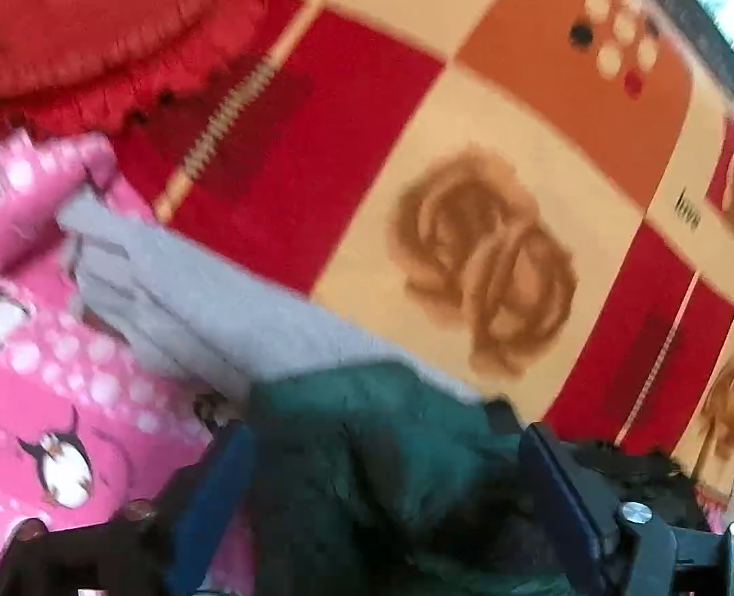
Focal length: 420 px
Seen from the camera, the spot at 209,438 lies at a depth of 9.4 in.
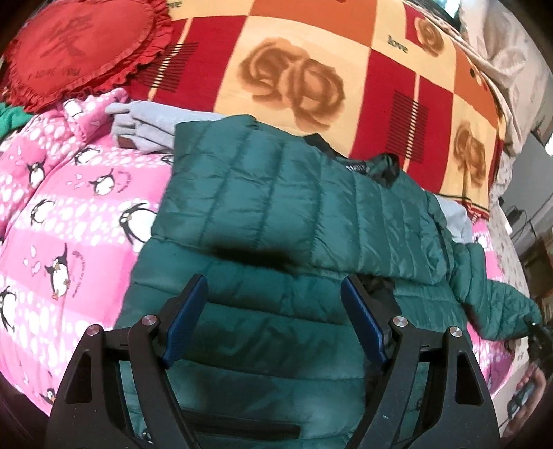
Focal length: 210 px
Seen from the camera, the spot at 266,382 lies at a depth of 4.8 in.
